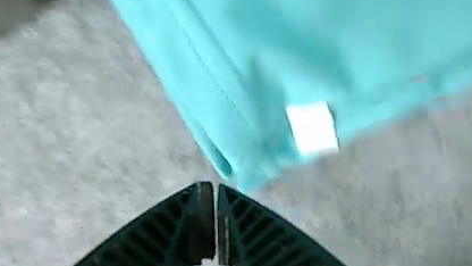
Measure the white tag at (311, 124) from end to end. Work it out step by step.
Physical size ~ 1.9 cm
Endpoints: (307, 105), (318, 155)
Size in pixels = sqrt((318 - 307)**2 + (155 - 105)**2) = 51 px
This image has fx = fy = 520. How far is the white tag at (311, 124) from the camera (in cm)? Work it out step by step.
Distance from the camera = focal length * physical size / size in pixels = 520 * 1.9 / 51 = 19.4 cm
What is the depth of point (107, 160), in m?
0.205
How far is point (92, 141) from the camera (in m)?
0.203
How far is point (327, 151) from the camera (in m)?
0.194
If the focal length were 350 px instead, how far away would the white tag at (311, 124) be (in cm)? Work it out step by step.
Distance from the camera = focal length * physical size / size in pixels = 350 * 1.9 / 51 = 13.0 cm
